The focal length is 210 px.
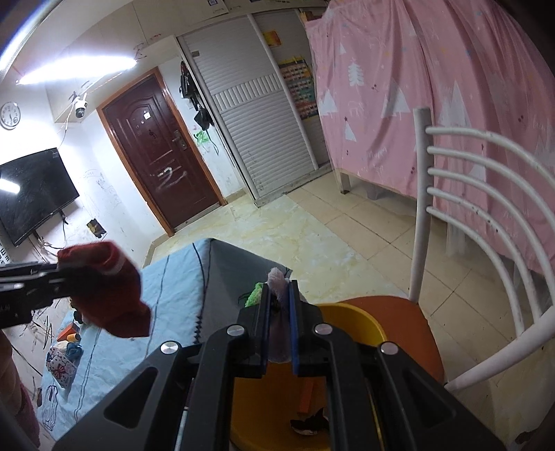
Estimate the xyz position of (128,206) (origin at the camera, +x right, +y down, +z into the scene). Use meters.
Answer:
(-1.924, -0.390, 2.211)

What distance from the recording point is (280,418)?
1.003 ft

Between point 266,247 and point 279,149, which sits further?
point 279,149

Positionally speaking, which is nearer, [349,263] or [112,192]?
[349,263]

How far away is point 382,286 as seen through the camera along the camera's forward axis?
0.97 m

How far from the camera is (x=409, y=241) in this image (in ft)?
3.63

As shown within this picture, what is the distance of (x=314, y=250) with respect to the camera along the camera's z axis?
1.38 meters

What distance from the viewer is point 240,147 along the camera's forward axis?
1.87m

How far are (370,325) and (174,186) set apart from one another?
2.69 meters

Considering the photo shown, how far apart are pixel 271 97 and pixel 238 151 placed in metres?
0.63

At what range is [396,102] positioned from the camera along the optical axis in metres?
0.83

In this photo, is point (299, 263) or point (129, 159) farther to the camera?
point (129, 159)

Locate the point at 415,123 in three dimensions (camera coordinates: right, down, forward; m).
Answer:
(0.223, -0.185, 0.259)

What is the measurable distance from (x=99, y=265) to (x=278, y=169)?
2136 millimetres

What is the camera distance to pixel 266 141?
192.7 centimetres

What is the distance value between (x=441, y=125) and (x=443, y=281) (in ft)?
2.50

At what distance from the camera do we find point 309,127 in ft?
6.67

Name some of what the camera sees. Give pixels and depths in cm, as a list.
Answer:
- orange chair seat [409,323]: 39.7 cm
- basin [357,323]: 27.7 cm
